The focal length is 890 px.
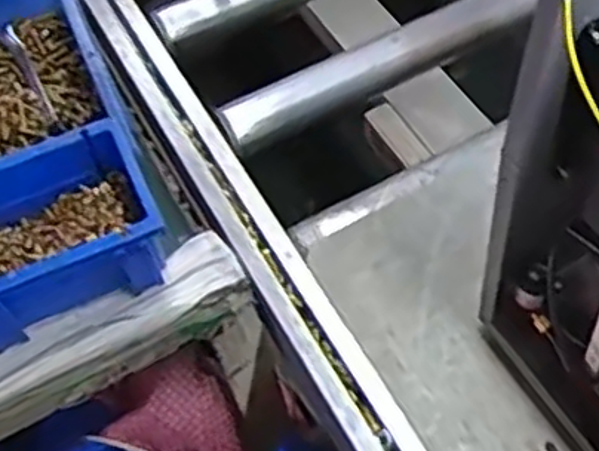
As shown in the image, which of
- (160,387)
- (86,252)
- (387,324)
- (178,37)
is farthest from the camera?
(178,37)

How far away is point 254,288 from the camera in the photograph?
0.635m

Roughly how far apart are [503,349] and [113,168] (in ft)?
0.988

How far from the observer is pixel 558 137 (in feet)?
1.629

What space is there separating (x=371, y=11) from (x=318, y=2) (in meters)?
0.070

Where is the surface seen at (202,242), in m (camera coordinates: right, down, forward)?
(-0.069, 0.012, 0.646)

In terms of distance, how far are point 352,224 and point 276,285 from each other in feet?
0.259

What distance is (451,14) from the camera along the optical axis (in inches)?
32.16

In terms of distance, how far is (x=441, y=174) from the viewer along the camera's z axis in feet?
2.334

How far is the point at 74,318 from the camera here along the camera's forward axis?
2.057 feet

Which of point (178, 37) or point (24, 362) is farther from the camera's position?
point (178, 37)

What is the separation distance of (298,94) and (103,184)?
219 mm

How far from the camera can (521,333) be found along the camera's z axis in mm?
602

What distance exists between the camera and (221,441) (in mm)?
774

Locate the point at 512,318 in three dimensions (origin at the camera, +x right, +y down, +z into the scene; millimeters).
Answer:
(147, 64, 601)

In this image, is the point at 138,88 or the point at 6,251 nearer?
the point at 6,251

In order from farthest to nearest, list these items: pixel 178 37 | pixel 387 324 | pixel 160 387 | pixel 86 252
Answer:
pixel 178 37 > pixel 160 387 > pixel 387 324 > pixel 86 252

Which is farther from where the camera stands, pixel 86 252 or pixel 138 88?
pixel 138 88

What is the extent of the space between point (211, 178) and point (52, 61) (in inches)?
6.21

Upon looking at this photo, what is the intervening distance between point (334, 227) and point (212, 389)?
184mm

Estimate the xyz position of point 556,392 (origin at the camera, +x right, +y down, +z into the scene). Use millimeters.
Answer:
(178, 116, 601)

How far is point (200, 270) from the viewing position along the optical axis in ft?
2.090

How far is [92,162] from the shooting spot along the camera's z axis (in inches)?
24.91
